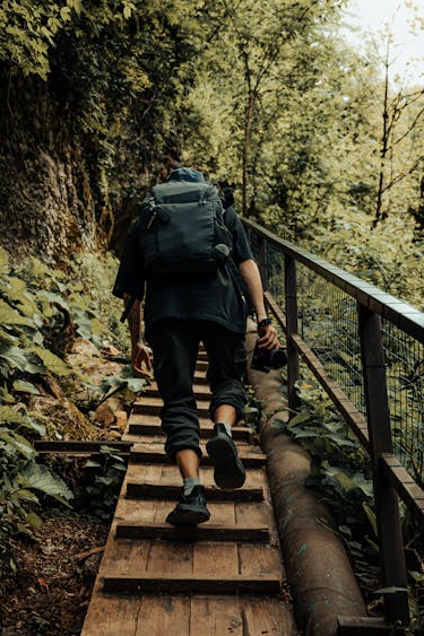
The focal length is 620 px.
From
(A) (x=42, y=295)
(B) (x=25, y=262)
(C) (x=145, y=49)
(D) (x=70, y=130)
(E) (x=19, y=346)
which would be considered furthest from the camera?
(C) (x=145, y=49)

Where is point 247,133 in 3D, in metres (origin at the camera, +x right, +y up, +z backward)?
(0.78, 4.08, -13.91)

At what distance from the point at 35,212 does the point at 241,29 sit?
7959 millimetres

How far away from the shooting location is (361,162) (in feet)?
44.7

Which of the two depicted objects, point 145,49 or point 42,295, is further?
point 145,49

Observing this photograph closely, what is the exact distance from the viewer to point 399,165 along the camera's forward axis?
13827 millimetres

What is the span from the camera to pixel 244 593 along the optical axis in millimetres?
2772

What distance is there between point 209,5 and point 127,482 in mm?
11223

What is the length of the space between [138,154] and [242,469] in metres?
9.66

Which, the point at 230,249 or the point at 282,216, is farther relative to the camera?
the point at 282,216

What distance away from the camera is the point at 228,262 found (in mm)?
3398

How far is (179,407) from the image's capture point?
3.24m

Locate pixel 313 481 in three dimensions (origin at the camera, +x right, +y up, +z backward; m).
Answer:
(0.55, -0.88, -3.34)

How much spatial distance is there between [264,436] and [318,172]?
10.7m

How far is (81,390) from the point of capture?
5.46 meters

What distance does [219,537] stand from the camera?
3169 millimetres

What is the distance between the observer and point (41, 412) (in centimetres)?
448

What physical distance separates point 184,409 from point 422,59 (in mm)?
11214

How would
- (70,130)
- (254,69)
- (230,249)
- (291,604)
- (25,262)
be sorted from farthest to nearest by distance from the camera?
1. (254,69)
2. (70,130)
3. (25,262)
4. (230,249)
5. (291,604)

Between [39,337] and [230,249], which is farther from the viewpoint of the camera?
[39,337]

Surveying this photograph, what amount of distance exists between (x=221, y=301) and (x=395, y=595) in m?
1.59

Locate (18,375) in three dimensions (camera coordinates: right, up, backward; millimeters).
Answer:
(-1434, -428, -4607)

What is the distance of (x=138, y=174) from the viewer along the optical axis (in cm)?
1198
